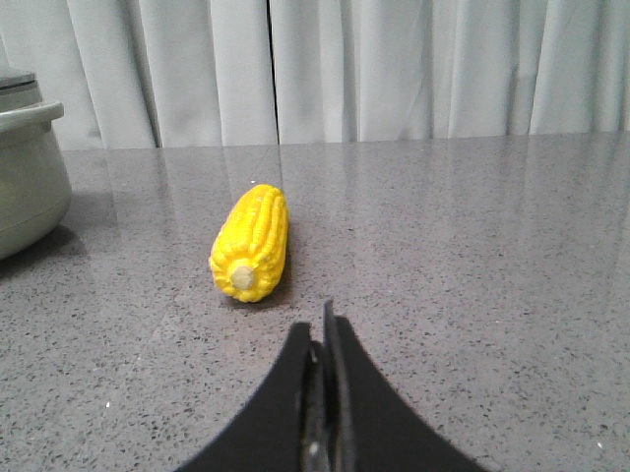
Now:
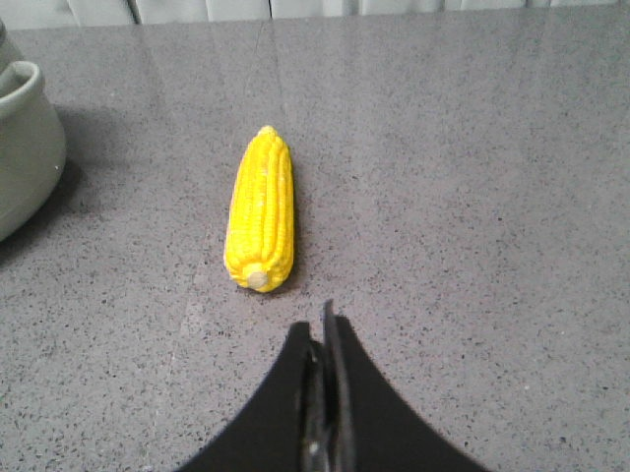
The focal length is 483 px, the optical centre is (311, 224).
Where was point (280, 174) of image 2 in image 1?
[275, 204]
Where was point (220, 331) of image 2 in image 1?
[197, 337]
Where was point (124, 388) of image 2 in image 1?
[75, 384]
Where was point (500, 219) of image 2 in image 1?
[501, 255]
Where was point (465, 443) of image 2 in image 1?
[482, 431]
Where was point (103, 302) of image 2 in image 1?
[73, 316]
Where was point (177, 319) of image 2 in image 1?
[151, 327]
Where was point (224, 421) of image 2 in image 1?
[188, 412]
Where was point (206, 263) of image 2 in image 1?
[190, 286]
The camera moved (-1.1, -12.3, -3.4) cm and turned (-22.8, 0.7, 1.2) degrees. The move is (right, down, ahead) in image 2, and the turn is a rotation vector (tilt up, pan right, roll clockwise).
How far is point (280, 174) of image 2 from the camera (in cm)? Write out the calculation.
Same point in image 1: (275, 204)
Lens distortion: small
With the camera's turn undone = (275, 204) rotated by (22.8, -0.7, -1.2) degrees = (262, -2)
Parallax in y = -2 − 174 = -176 px
Pixels from centre = -2 − 224 = -226 px
Depth = (focal length × move down − pixels from centre × move ahead) / parallax = (483 × (-12.3) − (-226) × (-3.4)) / (-176) = (-5940.9 − 768.4) / (-176) = -6709.3 / (-176) = 38.1 cm
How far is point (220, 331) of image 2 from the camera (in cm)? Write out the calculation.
Same point in image 1: (197, 337)
Lens distortion: small
With the camera's turn undone = (197, 337) rotated by (22.8, -0.7, -1.2) degrees = (193, 145)
Parallax in y = 145 − 331 = -186 px
Pixels from centre = 145 − 224 = -79 px
Depth = (focal length × move down − pixels from centre × move ahead) / parallax = (483 × (-12.3) − (-79) × (-3.4)) / (-186) = (-5940.9 − 268.6) / (-186) = -6209.5 / (-186) = 33.4 cm
